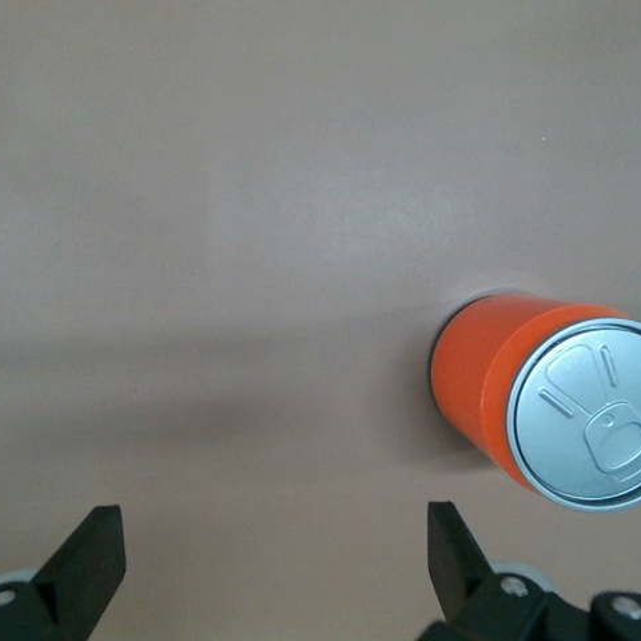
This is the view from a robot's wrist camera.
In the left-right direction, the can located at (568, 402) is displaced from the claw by 22.5 centimetres to the right.
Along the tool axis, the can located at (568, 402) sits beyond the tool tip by 25.5 centimetres.
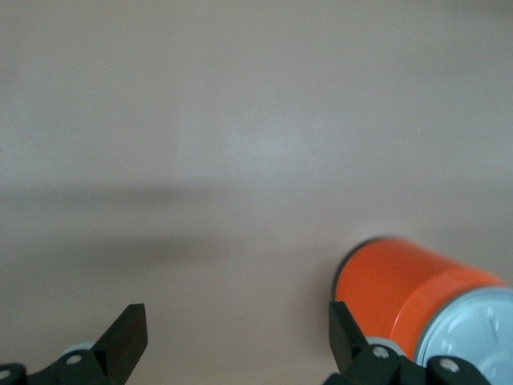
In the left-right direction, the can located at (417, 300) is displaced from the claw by 18.7 centimetres to the right.
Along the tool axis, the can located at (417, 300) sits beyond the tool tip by 16.6 centimetres.
